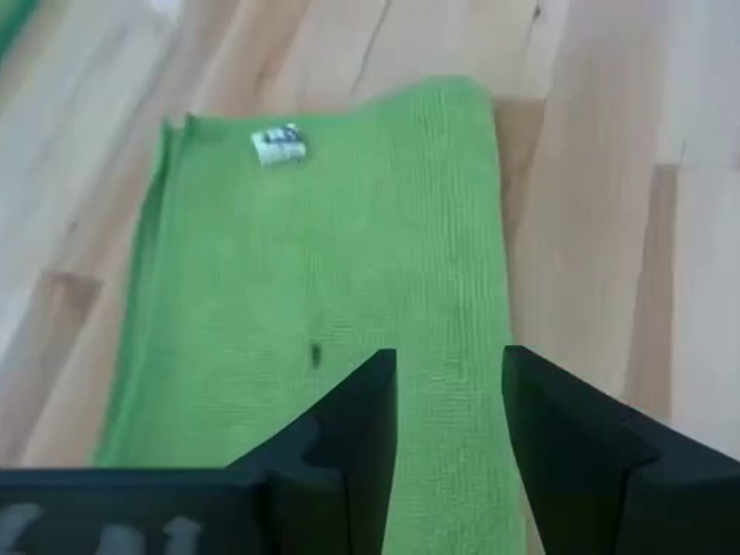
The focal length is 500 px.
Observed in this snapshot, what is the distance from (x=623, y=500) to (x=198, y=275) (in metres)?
0.185

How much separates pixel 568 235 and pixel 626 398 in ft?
0.197

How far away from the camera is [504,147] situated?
19.9 cm

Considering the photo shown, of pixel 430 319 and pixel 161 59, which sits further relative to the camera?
pixel 161 59

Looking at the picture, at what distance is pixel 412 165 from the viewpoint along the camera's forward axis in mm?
199

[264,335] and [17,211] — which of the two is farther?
[17,211]

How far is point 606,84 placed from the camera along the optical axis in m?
0.196

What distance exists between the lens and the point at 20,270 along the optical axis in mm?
247

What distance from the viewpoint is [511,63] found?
214 mm

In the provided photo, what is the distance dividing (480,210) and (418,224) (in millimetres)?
23

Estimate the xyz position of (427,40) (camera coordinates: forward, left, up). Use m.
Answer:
(0.232, -0.027, 0.111)

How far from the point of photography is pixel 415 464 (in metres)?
0.154

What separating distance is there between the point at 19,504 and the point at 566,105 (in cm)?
21.0

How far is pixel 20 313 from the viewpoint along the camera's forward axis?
0.772 feet

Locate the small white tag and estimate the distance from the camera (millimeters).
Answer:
(276, 147), 218 millimeters

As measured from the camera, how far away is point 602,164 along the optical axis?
183mm

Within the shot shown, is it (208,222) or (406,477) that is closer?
(406,477)

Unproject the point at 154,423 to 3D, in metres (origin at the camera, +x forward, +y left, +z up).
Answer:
(0.186, 0.078, -0.053)
